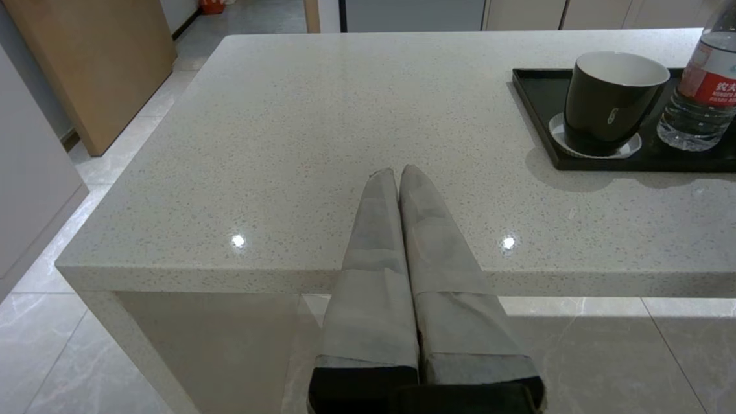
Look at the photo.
Going by depth from the camera, is pixel (591, 133) the nearer one relative to pixel (368, 26)?
=> yes
How far into the scene is pixel (565, 188), counting from the camera? Measure in cm. No need to be exact. Say it as you would aloud.
=> forty-seven centimetres
Pixel (485, 140) is how far from the camera? Measure in cm. No need to be exact. Say it as you would aloud.
=> fifty-four centimetres
